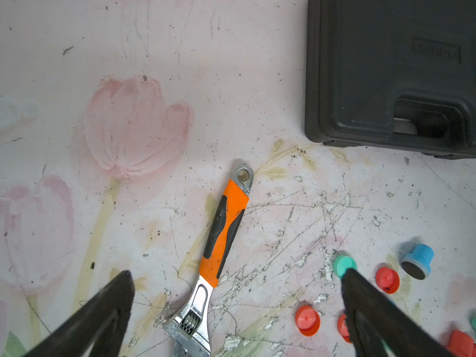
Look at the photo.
Lateral shift needed to align the end effector with the black case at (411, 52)?
1. right 17.8 cm
2. left 17.8 cm
1.
In the camera's picture, would you move the gripper up or down to point at the black case?
1. up
2. down
1.
